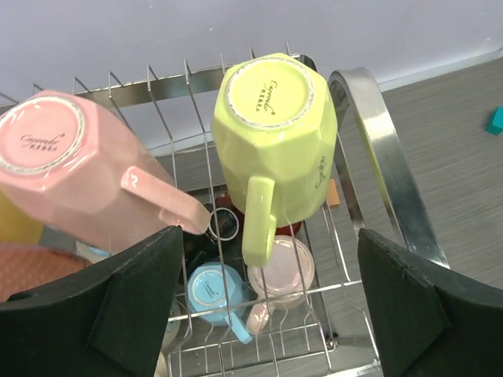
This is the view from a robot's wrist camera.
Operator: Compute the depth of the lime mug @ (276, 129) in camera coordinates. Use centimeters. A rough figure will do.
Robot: about 17 cm
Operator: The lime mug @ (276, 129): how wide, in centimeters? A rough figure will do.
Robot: about 7 cm
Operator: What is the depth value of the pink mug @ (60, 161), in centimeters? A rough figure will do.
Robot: about 17 cm
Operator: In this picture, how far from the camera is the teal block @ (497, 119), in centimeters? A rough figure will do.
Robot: about 67 cm
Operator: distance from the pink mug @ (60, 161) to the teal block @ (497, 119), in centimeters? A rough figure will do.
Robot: about 76 cm
